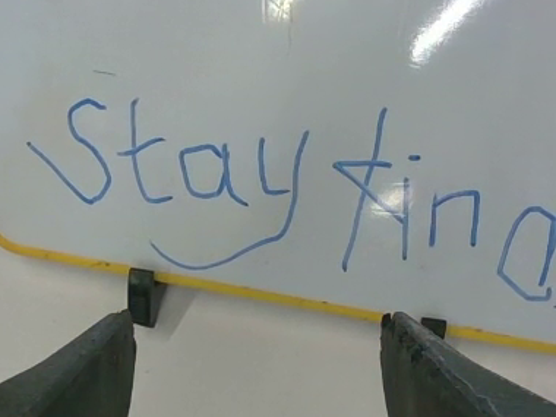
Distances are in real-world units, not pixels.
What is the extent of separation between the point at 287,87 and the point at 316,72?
15mm

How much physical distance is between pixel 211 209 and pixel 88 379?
0.224 m

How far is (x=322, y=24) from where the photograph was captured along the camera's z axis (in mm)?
288

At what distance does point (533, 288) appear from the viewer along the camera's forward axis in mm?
320

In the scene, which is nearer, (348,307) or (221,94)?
(221,94)

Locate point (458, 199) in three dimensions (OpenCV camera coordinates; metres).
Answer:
(0.087, -0.004, 0.308)

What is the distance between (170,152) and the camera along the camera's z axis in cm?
31.7

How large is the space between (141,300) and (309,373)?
10.0cm

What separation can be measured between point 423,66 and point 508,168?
63mm

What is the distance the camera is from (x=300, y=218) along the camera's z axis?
12.61 inches

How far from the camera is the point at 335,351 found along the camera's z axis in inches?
13.78

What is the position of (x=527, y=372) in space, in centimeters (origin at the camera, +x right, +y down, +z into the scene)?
(13.9, 9.1, 34.9)

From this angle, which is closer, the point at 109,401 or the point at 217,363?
the point at 109,401

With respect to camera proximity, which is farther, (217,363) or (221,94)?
(217,363)

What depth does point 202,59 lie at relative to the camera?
0.982ft

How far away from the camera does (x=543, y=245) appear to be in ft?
1.020

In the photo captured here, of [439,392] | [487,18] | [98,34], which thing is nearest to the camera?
[439,392]

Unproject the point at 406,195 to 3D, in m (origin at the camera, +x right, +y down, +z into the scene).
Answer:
(0.062, -0.006, 0.310)

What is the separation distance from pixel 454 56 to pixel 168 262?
17.4cm

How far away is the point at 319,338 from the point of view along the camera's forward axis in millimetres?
354

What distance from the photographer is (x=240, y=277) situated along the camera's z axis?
0.336 meters

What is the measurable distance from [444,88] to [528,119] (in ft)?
0.135

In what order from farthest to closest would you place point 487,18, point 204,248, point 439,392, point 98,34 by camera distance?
1. point 204,248
2. point 98,34
3. point 487,18
4. point 439,392
